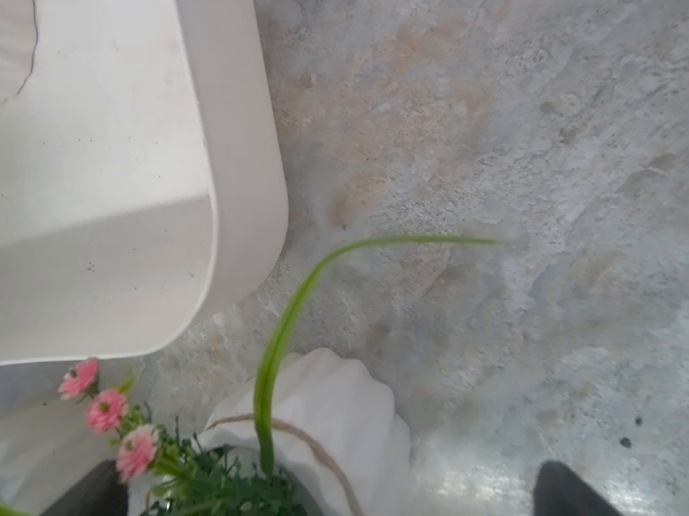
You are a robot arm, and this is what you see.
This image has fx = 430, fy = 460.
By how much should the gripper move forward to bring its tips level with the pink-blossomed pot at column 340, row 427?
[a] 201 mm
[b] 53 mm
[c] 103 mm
b
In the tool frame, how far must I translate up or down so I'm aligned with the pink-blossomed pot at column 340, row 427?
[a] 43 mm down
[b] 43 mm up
a
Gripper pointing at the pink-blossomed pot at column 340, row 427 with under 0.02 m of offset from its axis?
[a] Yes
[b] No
b
